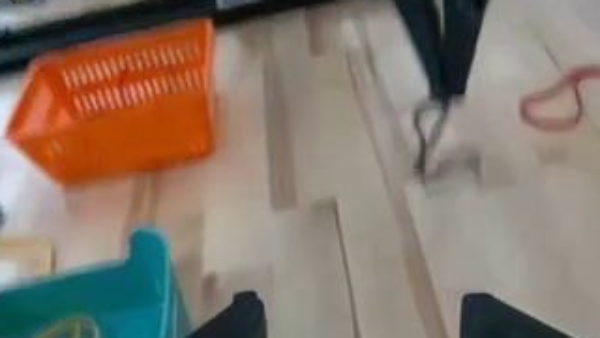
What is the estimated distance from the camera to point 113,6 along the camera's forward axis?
26.43 inches

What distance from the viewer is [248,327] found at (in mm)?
89

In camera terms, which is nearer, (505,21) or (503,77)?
(503,77)

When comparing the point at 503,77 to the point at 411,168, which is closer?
the point at 411,168

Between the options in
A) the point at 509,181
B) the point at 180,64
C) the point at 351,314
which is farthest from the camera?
the point at 180,64

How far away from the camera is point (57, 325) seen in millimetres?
346

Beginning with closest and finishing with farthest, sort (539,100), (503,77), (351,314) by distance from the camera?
(351,314), (539,100), (503,77)

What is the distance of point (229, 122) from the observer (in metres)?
0.485

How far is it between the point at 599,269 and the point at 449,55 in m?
0.145

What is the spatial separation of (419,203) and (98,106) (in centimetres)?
29.7

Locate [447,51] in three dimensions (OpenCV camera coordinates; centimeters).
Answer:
(6.3, -5.0, 26.4)

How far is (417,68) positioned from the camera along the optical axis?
490mm

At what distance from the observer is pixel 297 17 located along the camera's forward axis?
60.1 cm

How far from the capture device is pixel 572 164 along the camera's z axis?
1.231 ft

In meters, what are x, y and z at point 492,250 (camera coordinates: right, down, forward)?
(0.108, 0.046, 0.336)

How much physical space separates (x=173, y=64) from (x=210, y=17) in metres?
0.117

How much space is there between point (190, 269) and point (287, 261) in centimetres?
6.2

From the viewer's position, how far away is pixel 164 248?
0.306 metres

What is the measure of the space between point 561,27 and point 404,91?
0.145 meters

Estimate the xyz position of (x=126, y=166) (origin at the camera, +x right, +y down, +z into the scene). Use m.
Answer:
(-0.129, -0.002, 0.457)

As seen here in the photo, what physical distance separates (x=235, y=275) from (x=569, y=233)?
193 millimetres

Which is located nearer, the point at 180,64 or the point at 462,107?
the point at 462,107

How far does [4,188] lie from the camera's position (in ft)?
1.575
